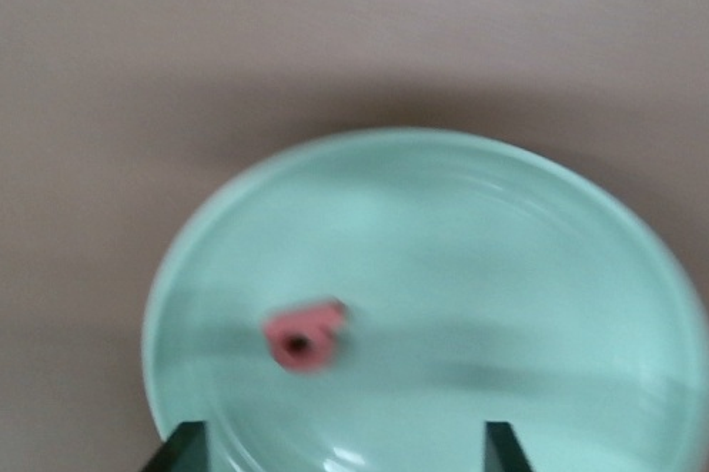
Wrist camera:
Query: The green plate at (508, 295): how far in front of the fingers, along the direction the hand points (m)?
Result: about 0.038 m
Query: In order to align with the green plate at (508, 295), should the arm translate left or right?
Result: right
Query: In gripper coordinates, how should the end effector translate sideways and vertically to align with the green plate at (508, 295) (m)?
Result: right by 0.056 m and up by 0.036 m
